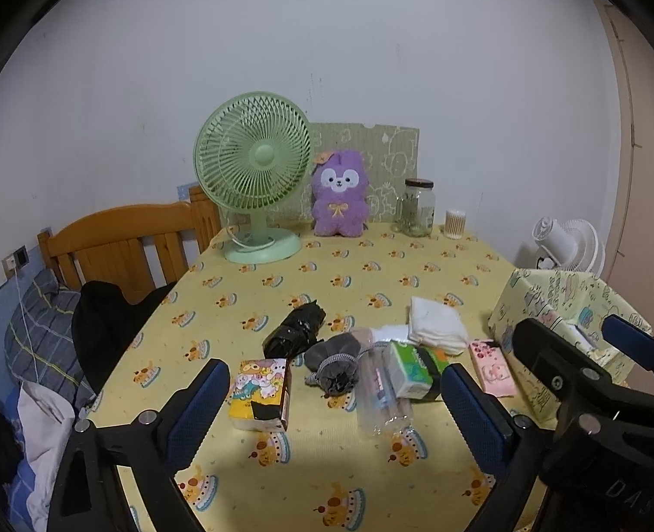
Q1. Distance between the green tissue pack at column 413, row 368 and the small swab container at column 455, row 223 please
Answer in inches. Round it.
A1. 21 in.

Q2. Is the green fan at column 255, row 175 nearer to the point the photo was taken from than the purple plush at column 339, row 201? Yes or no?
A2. Yes.

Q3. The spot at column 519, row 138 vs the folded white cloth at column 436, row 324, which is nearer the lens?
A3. The folded white cloth at column 436, row 324.

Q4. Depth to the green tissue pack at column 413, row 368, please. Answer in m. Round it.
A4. 0.21 m.

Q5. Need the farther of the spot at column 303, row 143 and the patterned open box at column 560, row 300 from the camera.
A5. The spot at column 303, row 143.

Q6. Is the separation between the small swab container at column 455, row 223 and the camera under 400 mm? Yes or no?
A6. No.

